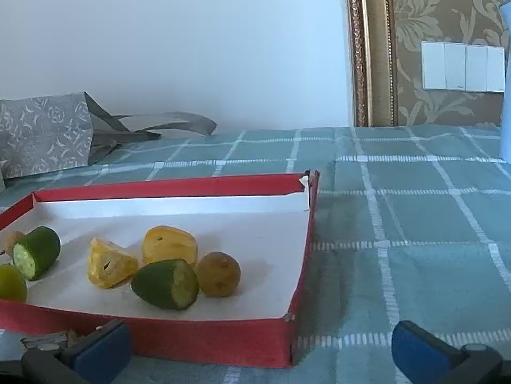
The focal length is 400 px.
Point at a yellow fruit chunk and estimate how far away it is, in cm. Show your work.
Location: (113, 265)
Edge pixels: (104, 288), (117, 245)
Apparent size = sqrt((117 - 104)**2 + (288 - 245)**2) = 45 px
Physical size ~ 3.3 cm
Distance = focal length * physical size / apparent size = 400 * 3.3 / 45 = 29.3 cm
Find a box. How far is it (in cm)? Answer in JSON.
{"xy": [260, 219], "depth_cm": 34.4}
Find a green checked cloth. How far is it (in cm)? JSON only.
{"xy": [433, 234], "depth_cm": 30.4}
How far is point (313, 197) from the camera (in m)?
0.32
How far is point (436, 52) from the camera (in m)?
0.62
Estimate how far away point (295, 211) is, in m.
0.35
